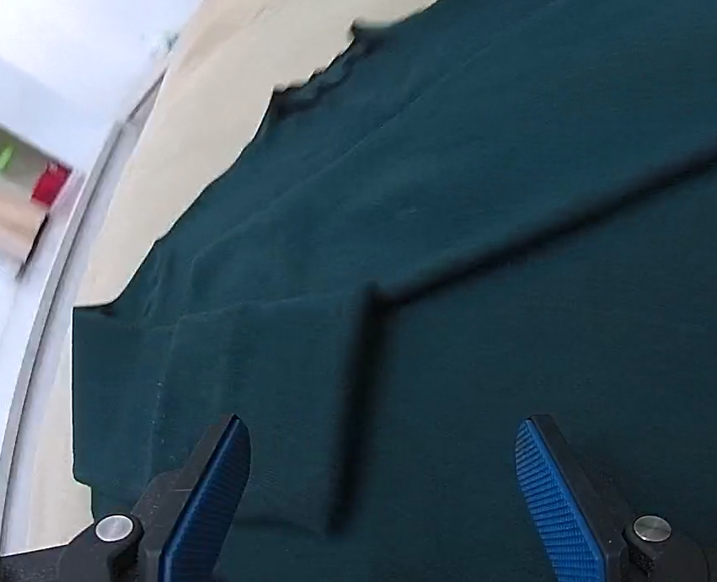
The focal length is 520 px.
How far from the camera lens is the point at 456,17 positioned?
10.54 inches

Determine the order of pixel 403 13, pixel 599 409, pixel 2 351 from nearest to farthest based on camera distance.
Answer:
pixel 599 409 < pixel 403 13 < pixel 2 351

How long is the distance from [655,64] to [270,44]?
43.2cm

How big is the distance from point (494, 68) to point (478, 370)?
5.67 inches

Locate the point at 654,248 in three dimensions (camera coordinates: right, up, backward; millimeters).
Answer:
(88, 13, -138)

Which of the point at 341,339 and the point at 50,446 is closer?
the point at 341,339

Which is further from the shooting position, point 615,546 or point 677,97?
point 677,97

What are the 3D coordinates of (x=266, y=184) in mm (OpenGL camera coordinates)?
(-60, 70, -332)

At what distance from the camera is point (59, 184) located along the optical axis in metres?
2.049

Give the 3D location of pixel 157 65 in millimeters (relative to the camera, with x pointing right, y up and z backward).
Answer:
(-776, 859, -1763)

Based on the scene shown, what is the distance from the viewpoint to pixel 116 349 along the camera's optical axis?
377 mm

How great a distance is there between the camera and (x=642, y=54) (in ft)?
0.548

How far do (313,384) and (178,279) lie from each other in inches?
7.75

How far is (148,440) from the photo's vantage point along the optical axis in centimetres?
29.4

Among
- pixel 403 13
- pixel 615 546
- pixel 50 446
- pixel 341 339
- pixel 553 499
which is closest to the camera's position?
pixel 615 546

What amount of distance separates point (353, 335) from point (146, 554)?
0.471 feet

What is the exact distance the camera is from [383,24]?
325 millimetres

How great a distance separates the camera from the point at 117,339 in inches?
15.05

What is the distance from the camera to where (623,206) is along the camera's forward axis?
153 mm

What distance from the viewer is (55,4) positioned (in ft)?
5.201

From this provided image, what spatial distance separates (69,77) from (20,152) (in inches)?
19.80

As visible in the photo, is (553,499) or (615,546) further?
(553,499)

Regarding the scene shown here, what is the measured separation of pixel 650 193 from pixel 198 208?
341 millimetres
